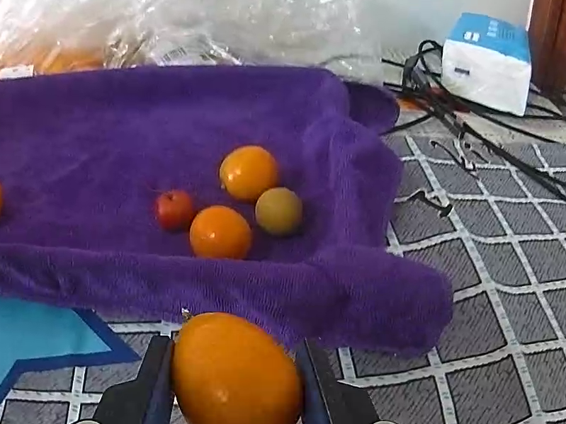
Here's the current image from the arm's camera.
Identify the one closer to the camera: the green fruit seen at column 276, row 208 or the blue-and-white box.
the green fruit
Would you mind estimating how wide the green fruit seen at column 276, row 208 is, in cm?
2.6 centimetres
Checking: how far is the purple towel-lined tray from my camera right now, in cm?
32.0 centimetres
